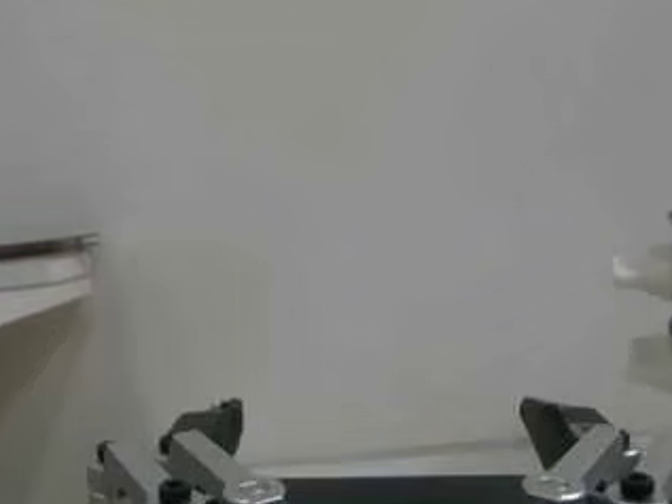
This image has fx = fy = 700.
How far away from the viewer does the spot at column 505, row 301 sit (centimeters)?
It's roughly 68.2 centimetres from the lens.
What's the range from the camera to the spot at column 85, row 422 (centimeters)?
Around 74.4 centimetres.
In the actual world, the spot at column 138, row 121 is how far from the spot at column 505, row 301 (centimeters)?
About 40.5 centimetres apart.
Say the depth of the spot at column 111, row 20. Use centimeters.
It's roughly 69.4 centimetres from the lens.
